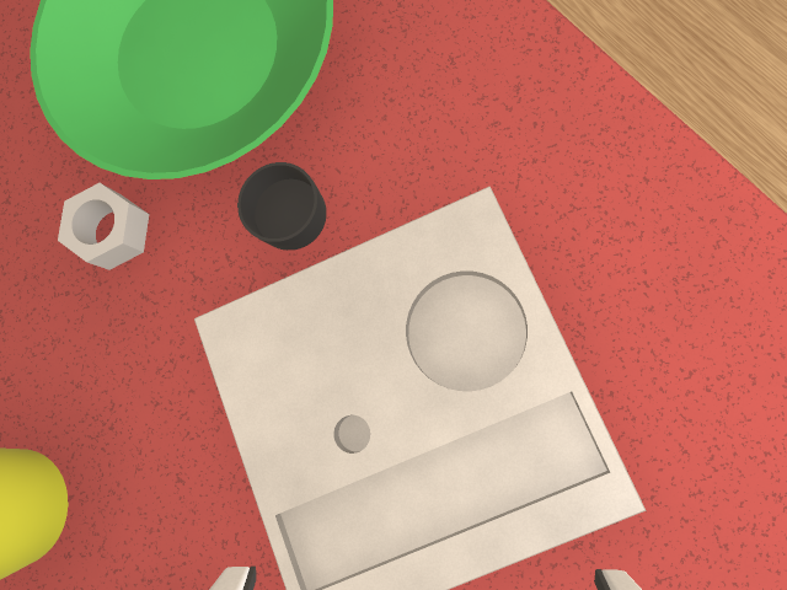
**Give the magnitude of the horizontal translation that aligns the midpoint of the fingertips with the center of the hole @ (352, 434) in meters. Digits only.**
0.047

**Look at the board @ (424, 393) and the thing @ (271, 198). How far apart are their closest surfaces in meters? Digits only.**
0.013

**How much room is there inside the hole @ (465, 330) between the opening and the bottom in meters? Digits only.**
0.009

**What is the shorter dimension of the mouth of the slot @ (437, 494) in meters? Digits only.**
0.032

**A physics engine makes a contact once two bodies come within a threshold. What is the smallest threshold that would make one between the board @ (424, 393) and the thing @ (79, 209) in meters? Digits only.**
0.048

